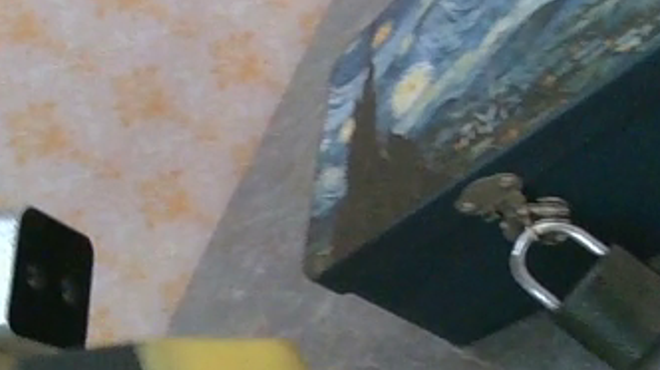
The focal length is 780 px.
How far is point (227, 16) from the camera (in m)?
0.711
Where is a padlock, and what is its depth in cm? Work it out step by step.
Location: (619, 311)
Edge pixels: (563, 327), (622, 250)
Apparent size = sqrt((622 - 563)**2 + (327 - 250)**2) = 97 px
Physical size ~ 3.0 cm
Depth = focal length * physical size / apparent size = 780 * 3.0 / 97 = 24.1 cm
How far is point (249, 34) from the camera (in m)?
0.721
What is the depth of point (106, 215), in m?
0.687
